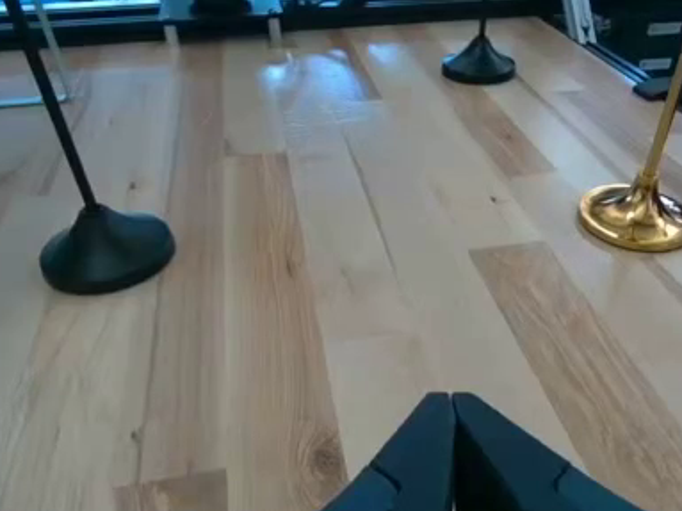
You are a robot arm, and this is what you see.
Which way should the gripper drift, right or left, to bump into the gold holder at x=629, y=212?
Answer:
right
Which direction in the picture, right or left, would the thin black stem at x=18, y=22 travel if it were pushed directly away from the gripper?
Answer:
left
